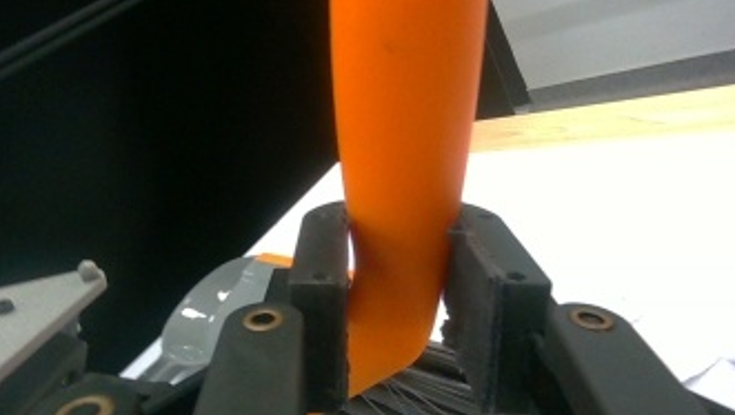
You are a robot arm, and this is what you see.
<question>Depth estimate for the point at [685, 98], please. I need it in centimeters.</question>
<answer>The camera sees the point at [685, 98] at a depth of 41.3 cm.</answer>
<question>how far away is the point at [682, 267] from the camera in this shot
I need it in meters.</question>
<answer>Relative to the camera, the point at [682, 267] sits at a depth of 0.261 m.</answer>
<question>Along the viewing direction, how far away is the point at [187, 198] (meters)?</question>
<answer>From where the picture was taken, the point at [187, 198] is about 0.964 m away.</answer>
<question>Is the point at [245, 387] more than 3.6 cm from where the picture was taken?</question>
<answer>Yes.</answer>
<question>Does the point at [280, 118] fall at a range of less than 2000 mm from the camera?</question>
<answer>Yes.</answer>
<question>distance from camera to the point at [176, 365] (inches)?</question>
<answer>From where the picture was taken, the point at [176, 365] is about 16.2 in away.</answer>
